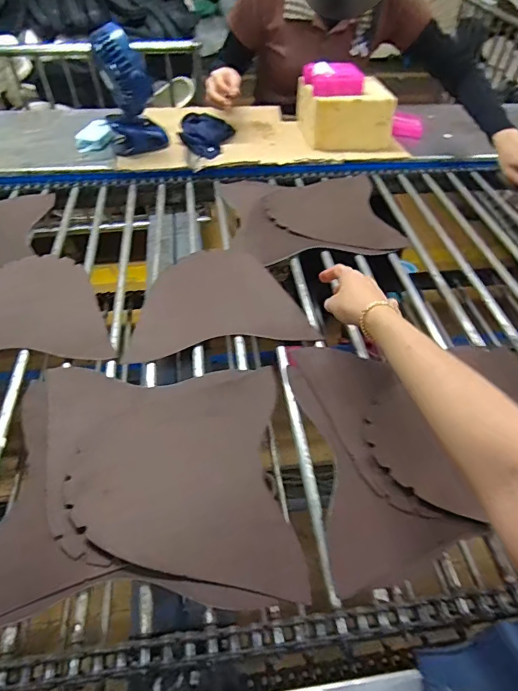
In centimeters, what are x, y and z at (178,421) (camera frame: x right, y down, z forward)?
(-9.6, 9.0, 53.4)

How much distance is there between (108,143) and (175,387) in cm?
67.9

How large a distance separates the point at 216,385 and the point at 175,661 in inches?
11.15

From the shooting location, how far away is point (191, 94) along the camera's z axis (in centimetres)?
144.5

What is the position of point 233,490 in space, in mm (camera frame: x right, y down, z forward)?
(-27, 157, 486)

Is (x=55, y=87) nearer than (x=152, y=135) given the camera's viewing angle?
No

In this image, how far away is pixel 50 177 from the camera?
35.64 inches

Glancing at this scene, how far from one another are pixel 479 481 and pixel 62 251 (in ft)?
2.307

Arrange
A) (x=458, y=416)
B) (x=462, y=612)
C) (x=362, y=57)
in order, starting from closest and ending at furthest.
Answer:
(x=458, y=416) < (x=462, y=612) < (x=362, y=57)

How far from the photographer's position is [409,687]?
0.354 meters

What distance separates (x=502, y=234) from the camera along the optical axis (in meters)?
0.849

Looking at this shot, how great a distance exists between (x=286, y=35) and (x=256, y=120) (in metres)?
0.212

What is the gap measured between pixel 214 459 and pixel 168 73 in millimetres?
1338

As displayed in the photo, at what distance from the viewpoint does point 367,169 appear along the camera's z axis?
0.984 meters

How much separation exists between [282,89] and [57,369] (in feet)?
3.008

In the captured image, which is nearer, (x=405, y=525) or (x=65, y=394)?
(x=405, y=525)

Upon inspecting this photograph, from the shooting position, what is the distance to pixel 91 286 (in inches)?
27.74

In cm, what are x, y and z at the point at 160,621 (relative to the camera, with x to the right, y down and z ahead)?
(-10.2, 28.5, 46.3)

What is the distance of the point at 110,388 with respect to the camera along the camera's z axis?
1.832 ft

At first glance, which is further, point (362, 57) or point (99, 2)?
point (99, 2)

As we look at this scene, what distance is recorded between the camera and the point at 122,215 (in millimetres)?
857

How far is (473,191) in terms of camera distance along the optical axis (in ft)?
3.070

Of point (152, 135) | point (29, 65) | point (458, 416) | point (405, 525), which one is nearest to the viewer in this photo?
point (458, 416)
